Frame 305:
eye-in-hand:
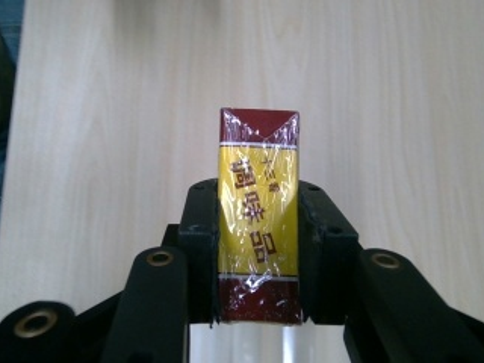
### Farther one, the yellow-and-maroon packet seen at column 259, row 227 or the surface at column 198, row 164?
the surface at column 198, row 164

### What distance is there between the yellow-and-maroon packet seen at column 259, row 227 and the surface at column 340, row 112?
27.0 cm

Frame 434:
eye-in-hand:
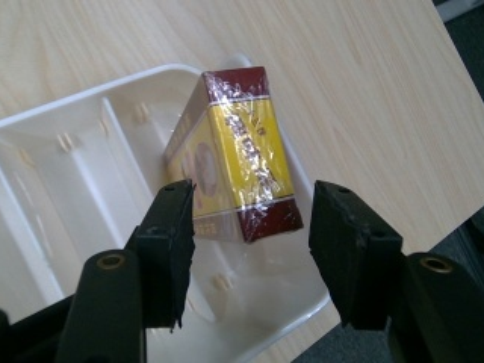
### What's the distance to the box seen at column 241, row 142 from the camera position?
11.1 cm

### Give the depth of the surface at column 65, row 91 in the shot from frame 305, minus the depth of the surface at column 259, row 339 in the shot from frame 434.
13.4 cm

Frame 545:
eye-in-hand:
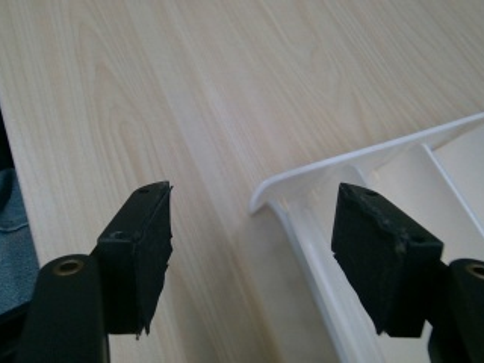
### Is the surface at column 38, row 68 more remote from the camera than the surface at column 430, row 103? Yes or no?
no

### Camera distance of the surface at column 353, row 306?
20.6 cm

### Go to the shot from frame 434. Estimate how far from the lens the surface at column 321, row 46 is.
28.0 cm

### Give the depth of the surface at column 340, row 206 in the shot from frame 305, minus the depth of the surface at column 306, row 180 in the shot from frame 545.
12.1 cm

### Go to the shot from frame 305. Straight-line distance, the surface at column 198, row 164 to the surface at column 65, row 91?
13.3 cm

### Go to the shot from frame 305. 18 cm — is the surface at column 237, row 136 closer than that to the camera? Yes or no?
yes

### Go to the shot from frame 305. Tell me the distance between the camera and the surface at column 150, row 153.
28.4 cm

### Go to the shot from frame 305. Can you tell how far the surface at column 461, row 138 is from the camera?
35.4 cm

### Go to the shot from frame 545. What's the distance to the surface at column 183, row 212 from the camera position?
20.6 cm

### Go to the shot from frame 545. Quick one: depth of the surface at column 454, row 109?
30.1 cm

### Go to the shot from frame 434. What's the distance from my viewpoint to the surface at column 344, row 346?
91.6 cm

